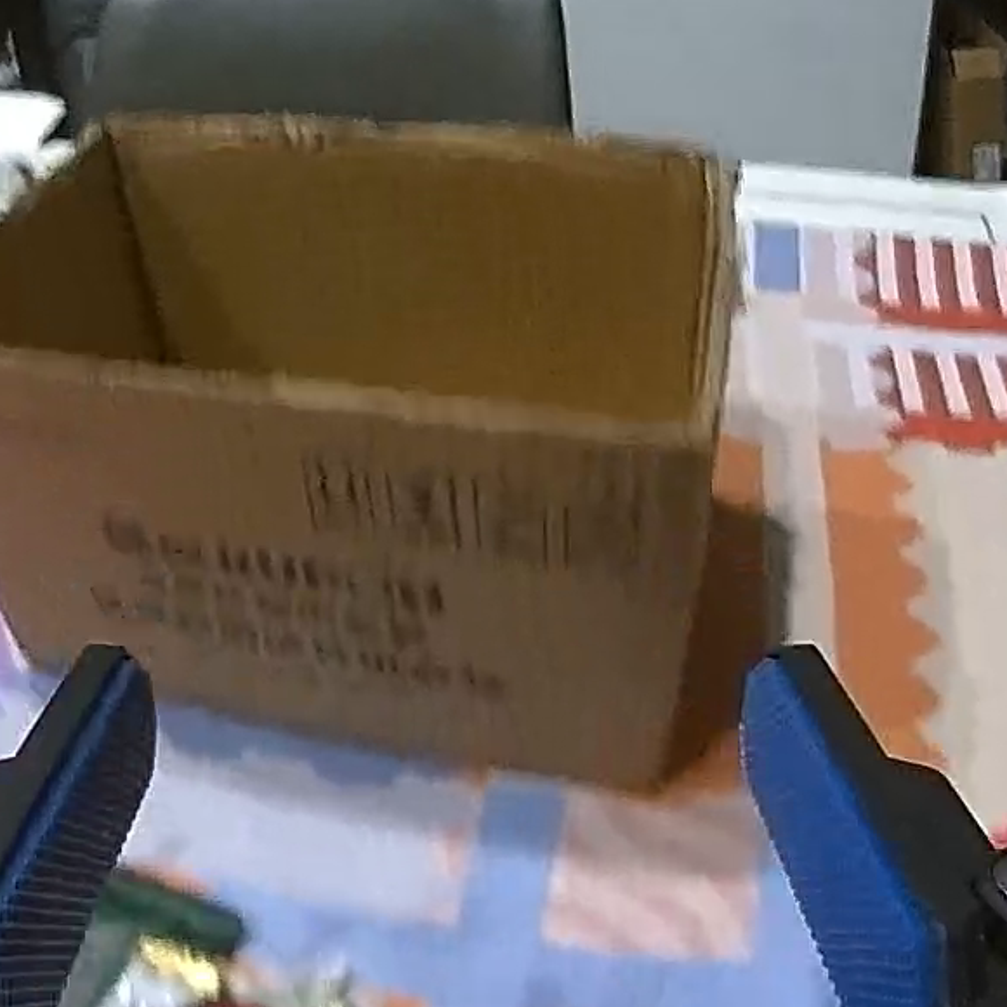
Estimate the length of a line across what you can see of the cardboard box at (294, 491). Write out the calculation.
Real span ≈ 20.5 cm
Endpoints: (266, 718), (340, 124)
Span in pixels = √((340 - 266)² + (718 - 124)²) = 599 px
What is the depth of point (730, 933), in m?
0.275
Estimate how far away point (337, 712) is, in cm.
32.8
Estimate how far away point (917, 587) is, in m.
0.376
